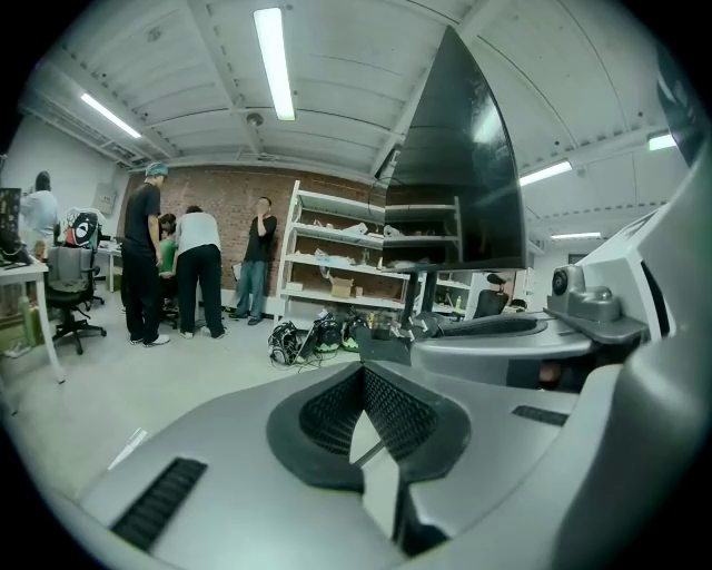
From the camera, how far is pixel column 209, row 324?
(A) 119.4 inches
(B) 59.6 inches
(B) 59.6 inches
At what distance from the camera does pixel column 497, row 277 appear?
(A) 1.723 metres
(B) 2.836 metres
(A) 1.723 metres
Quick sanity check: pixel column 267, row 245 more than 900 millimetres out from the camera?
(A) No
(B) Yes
(B) Yes
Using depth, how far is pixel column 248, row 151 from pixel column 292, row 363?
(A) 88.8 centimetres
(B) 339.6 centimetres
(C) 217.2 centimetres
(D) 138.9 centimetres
(B) 339.6 centimetres
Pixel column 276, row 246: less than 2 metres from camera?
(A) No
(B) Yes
(A) No
